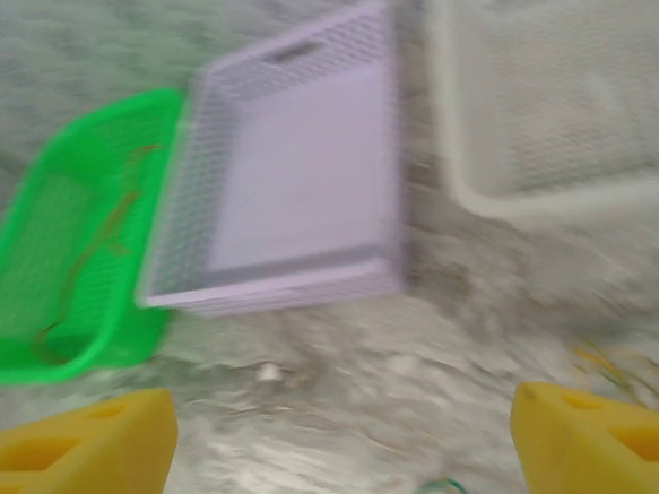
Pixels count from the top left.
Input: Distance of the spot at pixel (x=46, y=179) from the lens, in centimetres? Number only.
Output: 62.6
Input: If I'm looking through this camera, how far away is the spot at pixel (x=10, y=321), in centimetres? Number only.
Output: 55.6
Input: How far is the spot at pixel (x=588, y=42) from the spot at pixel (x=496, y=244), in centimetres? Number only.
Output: 23.8
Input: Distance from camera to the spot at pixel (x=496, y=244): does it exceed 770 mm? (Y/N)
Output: N
